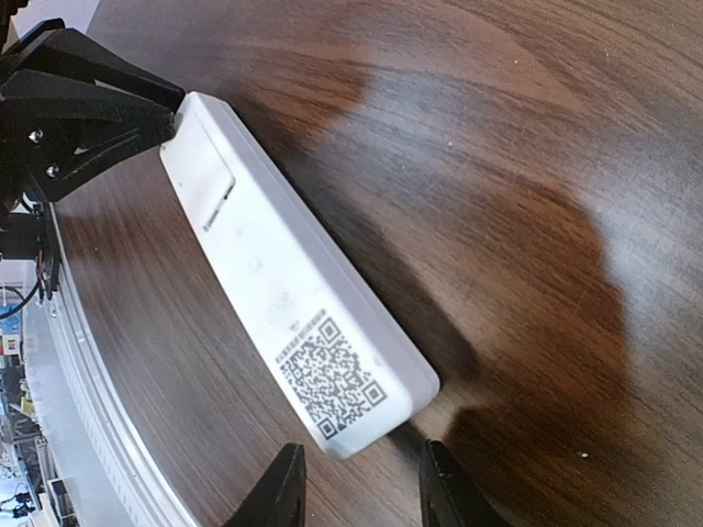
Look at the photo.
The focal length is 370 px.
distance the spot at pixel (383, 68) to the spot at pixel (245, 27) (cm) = 9.1
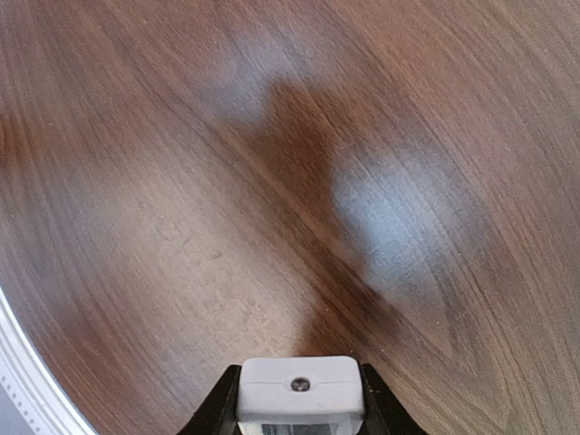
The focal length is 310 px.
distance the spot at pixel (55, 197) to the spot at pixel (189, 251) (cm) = 11.4
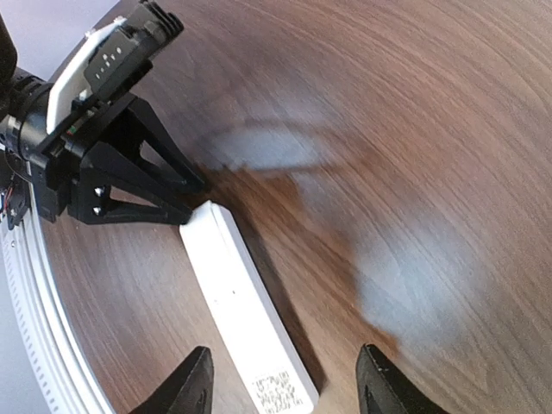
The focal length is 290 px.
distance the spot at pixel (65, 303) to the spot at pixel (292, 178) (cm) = 27.8
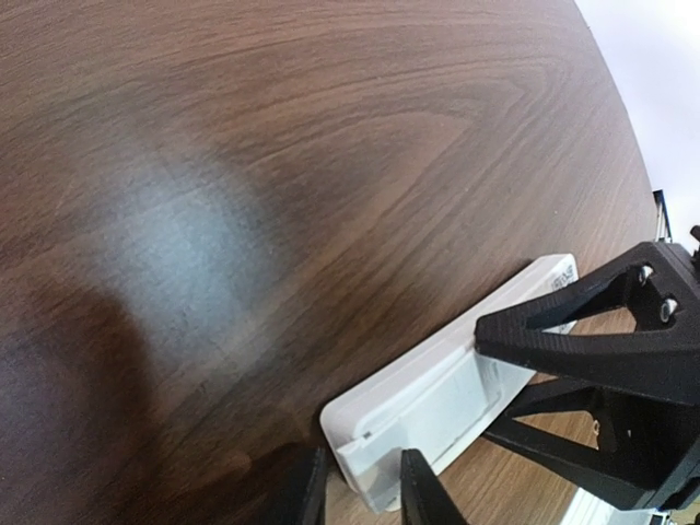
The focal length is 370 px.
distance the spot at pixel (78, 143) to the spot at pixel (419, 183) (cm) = 11.6
